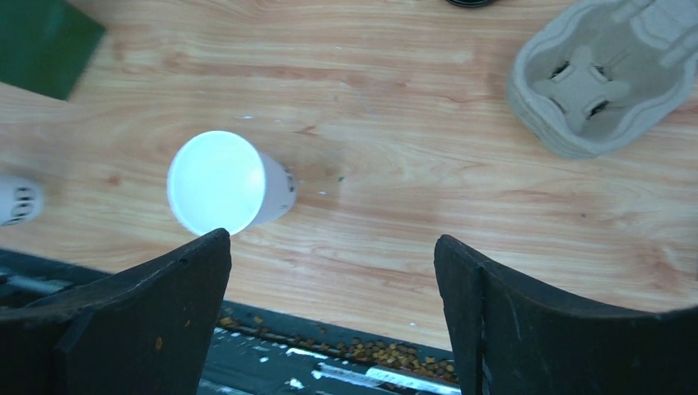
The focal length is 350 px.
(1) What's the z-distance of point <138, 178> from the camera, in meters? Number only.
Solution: 0.437
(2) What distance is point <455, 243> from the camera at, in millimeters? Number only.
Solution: 124
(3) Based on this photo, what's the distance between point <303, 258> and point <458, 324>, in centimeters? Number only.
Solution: 28.5
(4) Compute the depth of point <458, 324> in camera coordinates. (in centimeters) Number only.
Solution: 11.4
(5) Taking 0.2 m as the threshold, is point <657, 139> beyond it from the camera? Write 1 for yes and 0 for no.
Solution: 1
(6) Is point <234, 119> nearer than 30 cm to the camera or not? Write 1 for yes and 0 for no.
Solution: 0
